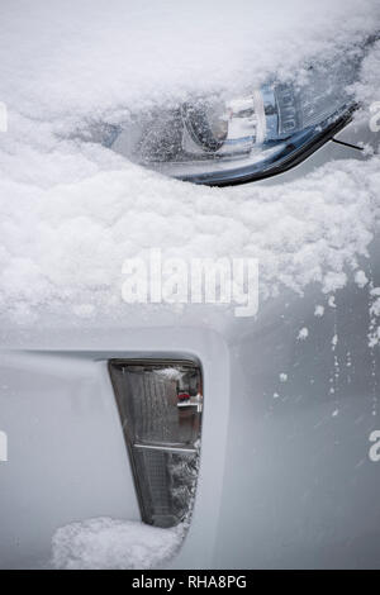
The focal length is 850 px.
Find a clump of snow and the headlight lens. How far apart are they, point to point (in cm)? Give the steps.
Clump of snow: pixel (114, 544), depth: about 126.7 cm
Headlight lens: pixel (238, 129), depth: about 132.4 cm
Difference across the image: about 66.0 cm
Depth difference = 132.4 - 126.7 = 5.7 cm
Distance = sqrt(difference across the image^2 + depth difference^2) = sqrt(66.0^2 + 5.7^2) = 66.2 cm
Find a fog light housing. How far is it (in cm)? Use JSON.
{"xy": [161, 433], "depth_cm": 126.6}
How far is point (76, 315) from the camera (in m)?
1.22
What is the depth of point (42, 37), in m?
1.46
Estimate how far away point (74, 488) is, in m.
1.25
